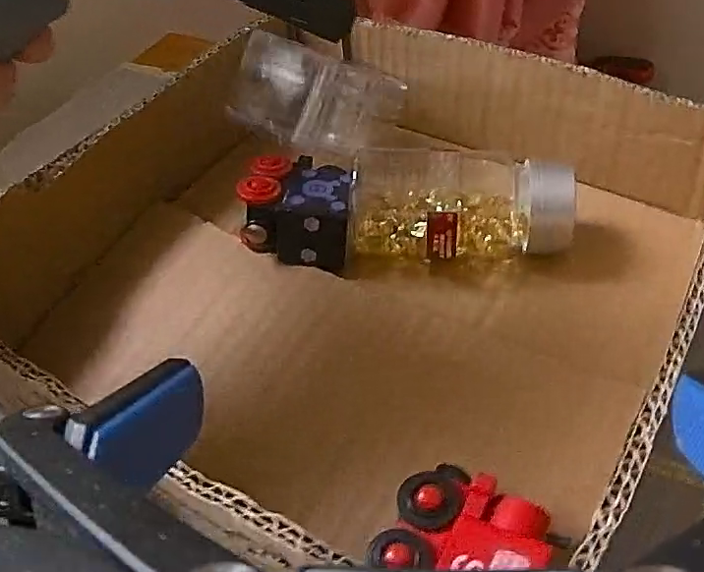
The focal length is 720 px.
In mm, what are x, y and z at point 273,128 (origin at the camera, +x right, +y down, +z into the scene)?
(-37, -72, 334)

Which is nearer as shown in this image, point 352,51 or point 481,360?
point 481,360

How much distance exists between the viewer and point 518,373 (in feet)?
0.88

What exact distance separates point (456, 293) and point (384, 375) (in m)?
0.05

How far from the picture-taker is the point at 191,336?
0.954 feet

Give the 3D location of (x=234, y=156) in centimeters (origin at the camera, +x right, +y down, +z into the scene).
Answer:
(-6.2, -6.6, 37.5)

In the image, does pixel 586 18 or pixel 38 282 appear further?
pixel 586 18

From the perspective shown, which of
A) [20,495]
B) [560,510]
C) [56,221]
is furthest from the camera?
[56,221]

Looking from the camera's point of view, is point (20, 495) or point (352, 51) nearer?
point (20, 495)

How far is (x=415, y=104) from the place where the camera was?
37.0 centimetres

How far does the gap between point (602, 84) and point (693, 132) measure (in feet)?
0.15

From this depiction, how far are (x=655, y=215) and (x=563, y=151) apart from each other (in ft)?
0.18

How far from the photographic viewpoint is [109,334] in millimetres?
297

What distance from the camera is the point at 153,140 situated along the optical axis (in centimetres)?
32.9

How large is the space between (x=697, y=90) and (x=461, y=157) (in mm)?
800

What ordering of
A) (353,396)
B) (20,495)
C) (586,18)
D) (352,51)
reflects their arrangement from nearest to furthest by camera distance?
(20,495), (353,396), (352,51), (586,18)

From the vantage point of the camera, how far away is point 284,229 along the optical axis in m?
0.30

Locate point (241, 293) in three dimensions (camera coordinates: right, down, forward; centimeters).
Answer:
(-4.6, 0.4, 30.4)

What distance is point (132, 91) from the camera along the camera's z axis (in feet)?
1.49

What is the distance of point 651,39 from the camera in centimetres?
92.0

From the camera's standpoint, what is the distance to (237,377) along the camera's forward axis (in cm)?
27.7

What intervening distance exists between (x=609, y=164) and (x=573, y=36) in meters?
0.52

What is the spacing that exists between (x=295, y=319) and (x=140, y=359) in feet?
0.21
